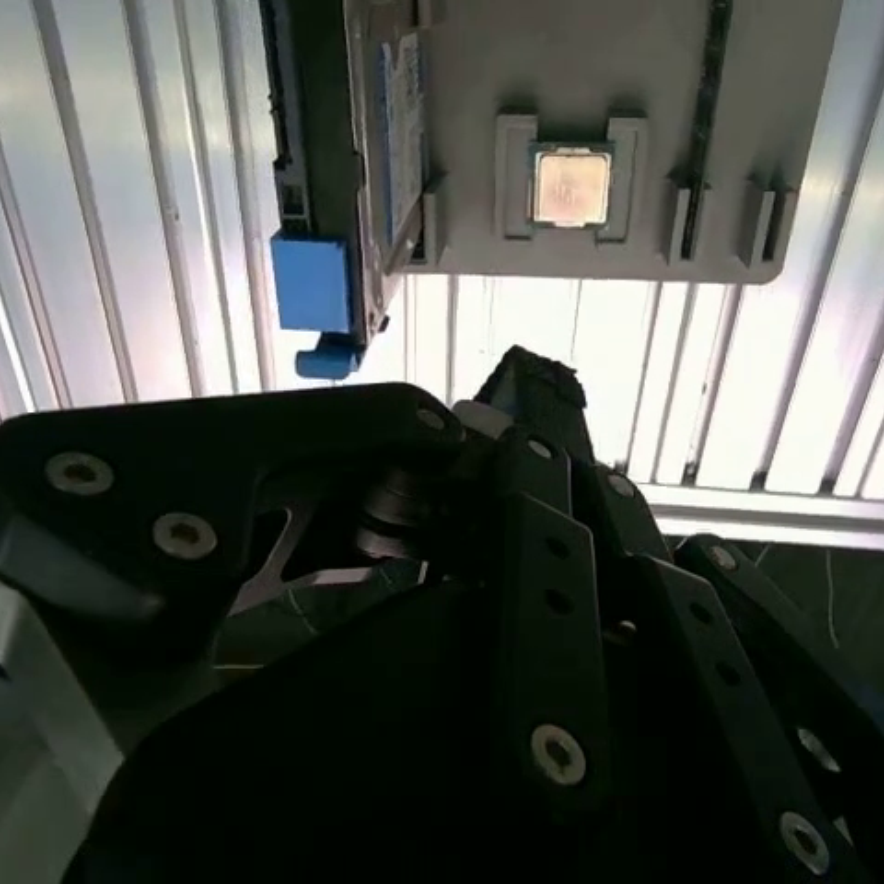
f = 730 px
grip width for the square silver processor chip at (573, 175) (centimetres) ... 3.2
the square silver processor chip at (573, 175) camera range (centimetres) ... 31.6
